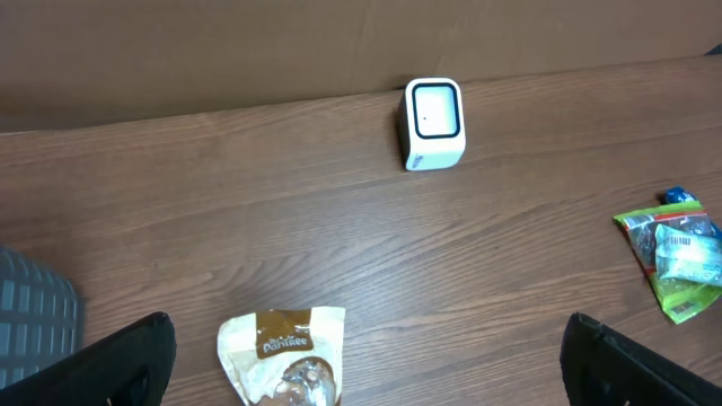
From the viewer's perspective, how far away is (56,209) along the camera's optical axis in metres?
0.497

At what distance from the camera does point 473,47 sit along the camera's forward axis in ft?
1.976

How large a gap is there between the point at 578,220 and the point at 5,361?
73.7 centimetres

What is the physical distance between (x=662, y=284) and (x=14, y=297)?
82.6 cm

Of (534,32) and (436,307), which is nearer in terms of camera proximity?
(436,307)

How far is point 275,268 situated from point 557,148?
535mm

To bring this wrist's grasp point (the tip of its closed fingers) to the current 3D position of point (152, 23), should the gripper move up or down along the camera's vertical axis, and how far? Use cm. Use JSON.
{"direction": "up", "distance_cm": 24.8}

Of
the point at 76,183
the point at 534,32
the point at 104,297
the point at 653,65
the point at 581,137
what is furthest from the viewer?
the point at 653,65

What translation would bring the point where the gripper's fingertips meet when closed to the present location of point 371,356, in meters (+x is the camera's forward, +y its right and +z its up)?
(0.396, 0.011, -0.172)

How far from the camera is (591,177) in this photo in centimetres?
65.2

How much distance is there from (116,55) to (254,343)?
40.2 cm

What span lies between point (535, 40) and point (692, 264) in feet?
1.402

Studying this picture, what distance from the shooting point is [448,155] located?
0.567 m

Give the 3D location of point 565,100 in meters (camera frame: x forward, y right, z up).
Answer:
(0.707, 0.391, 0.200)

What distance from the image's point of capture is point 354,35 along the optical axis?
1.698 ft

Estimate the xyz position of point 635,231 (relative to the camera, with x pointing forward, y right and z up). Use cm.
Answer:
(60.3, 45.1, -4.6)

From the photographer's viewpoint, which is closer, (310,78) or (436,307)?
(436,307)

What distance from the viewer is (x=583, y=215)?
62.1 centimetres

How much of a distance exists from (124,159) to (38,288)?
0.230m

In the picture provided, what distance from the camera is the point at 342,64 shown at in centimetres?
56.8

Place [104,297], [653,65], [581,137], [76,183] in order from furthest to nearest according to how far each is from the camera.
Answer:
1. [653,65]
2. [581,137]
3. [76,183]
4. [104,297]

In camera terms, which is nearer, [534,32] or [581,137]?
[534,32]

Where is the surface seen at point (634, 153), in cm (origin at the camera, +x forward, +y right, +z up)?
(68.6, 51.2, 9.5)

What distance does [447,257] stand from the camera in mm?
557

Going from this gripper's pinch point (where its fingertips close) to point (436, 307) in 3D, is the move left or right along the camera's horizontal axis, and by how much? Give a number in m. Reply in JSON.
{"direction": "right", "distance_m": 0.104}

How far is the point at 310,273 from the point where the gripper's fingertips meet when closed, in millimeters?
434

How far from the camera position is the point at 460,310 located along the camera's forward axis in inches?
20.94
